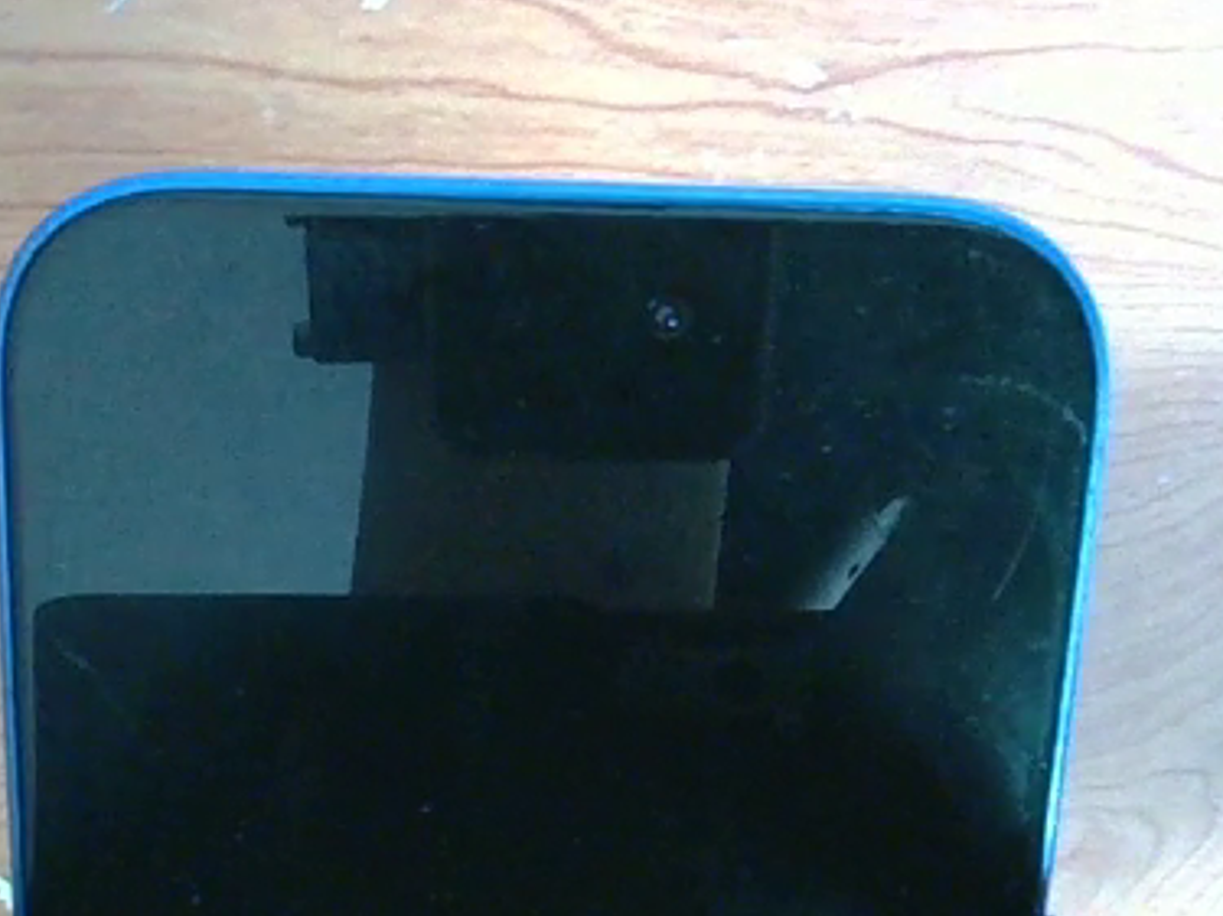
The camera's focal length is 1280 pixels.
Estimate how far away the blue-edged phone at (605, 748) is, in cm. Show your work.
Physical size: about 7.2 cm
Edges: (11, 748), (1061, 748)
Apparent size = 1061 - 11 = 1050 px
Depth = focal length * physical size / apparent size = 1280 * 7.2 / 1050 = 8.8 cm
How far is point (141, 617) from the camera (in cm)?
8.4
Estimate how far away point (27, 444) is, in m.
0.083
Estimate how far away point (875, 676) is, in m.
0.087
